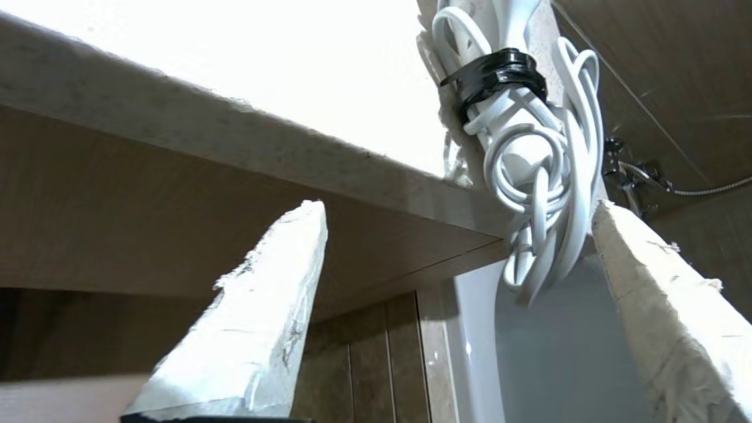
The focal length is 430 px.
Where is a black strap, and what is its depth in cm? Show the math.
Pixel: (494, 76)
Edges: (456, 95), (536, 69)
Apparent size = √((536 - 456)² + (95 - 69)²) = 84 px
True size ≈ 3.9 cm
Distance from the camera = focal length · true size / apparent size = 430 · 3.9 / 84 = 20.0 cm
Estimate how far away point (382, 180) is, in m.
0.204
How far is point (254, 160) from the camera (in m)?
0.182
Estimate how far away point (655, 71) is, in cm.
61.2
